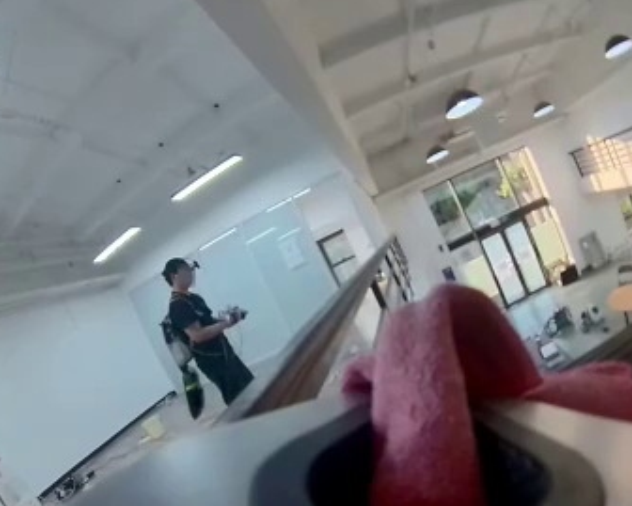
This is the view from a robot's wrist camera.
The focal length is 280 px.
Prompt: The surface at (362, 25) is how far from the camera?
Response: 10.2 ft.

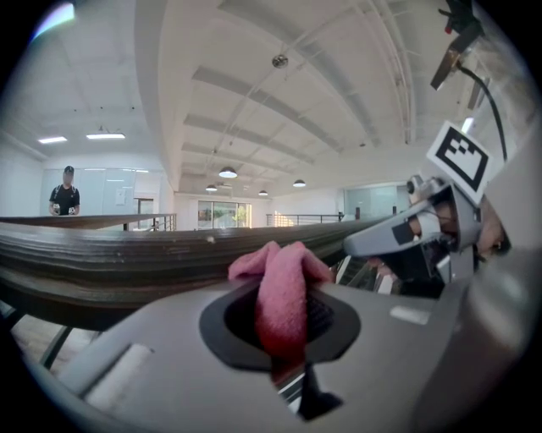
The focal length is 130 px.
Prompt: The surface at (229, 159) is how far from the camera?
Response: 16.3 ft.

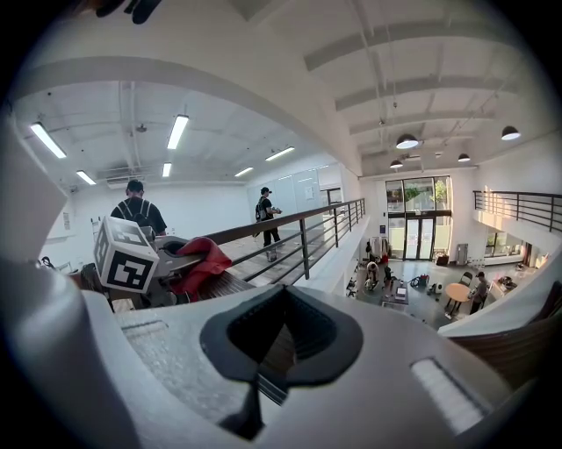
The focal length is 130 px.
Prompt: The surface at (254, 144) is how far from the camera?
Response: 15.1 ft.

